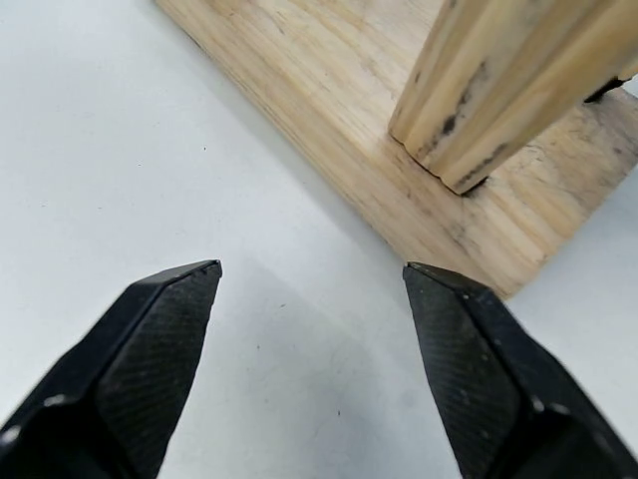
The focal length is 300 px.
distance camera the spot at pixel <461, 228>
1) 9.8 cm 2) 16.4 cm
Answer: 1
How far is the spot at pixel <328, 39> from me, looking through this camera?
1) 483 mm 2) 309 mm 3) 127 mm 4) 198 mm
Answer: 3
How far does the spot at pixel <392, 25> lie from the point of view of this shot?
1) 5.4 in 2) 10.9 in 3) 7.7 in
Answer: 1
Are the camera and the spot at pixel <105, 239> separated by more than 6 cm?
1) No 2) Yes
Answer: 2
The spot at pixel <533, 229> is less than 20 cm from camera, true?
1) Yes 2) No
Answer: 1
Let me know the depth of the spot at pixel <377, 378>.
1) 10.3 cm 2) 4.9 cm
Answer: 1
